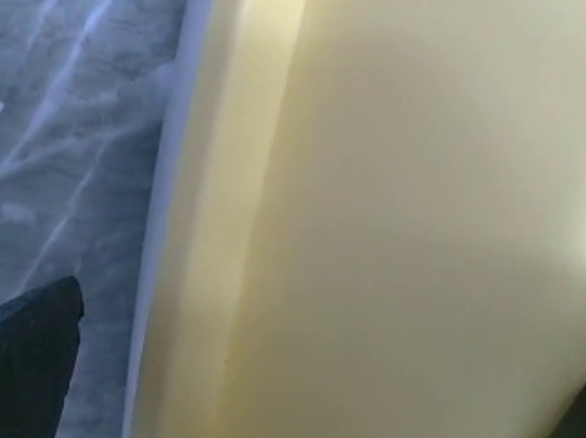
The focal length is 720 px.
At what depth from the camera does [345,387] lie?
0.098m

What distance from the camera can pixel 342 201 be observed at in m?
0.093

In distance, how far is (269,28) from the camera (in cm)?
9.1

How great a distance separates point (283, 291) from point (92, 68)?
0.404 feet

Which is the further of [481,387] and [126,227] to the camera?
[126,227]

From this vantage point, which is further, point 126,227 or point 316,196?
point 126,227

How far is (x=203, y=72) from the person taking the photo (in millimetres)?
94

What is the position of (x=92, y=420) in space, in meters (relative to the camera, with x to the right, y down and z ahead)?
(-0.063, 0.063, 0.225)

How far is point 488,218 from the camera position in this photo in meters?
0.088

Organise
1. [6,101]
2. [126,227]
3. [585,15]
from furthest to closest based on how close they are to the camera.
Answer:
[126,227]
[6,101]
[585,15]

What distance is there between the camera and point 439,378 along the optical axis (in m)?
0.093

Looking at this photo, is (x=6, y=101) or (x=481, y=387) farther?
(x=6, y=101)

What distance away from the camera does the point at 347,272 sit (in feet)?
0.311

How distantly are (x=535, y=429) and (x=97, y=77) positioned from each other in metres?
0.150

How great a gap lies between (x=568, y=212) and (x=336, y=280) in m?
0.031

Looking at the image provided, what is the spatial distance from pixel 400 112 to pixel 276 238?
24 millimetres

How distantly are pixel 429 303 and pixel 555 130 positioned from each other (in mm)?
27

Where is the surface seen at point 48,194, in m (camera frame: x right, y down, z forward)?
(-0.068, -0.007, 0.200)

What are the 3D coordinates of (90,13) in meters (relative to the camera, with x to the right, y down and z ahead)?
(-0.054, -0.055, 0.192)

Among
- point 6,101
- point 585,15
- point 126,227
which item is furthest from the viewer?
point 126,227

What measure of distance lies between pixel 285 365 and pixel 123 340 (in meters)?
0.134

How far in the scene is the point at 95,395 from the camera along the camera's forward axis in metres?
0.223

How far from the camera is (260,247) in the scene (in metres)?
0.098
